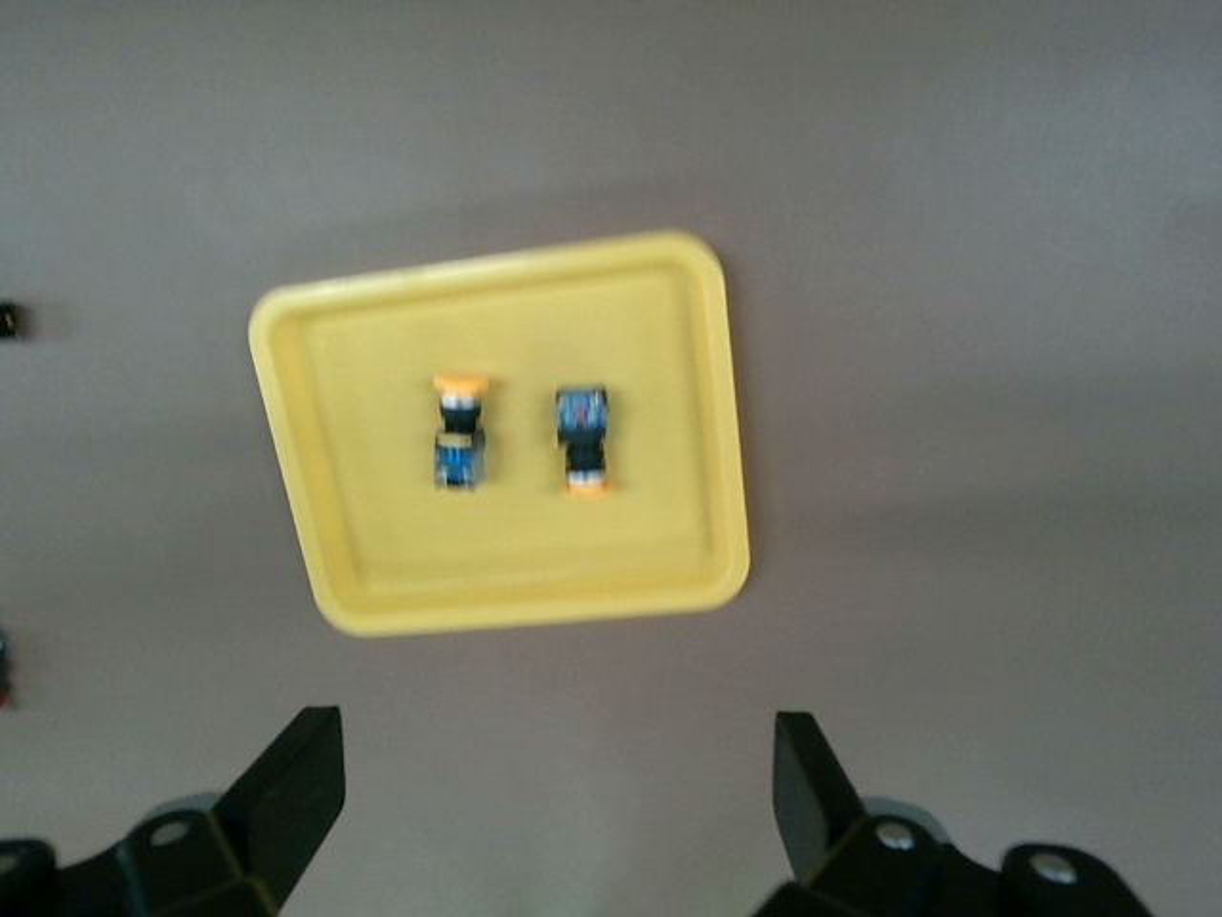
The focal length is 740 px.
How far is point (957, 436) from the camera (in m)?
0.523
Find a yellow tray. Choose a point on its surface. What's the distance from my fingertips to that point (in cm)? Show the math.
Where the fingertips would meet: at (567, 730), depth ~ 16.4 cm
Yellow tray: at (409, 554), depth ~ 58.8 cm
Ahead = object depth - fingertip depth = 58.8 - 16.4 = 42.4 cm
Right of the fingertips ~ -15.3 cm
Down from the fingertips ~ 1.5 cm
Distance = sqrt(ahead**2 + right**2 + down**2) = sqrt(42.4**2 + (-15.3)**2 + 1.5**2) = 45.1 cm
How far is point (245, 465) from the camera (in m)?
0.578
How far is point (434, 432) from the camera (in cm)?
55.8
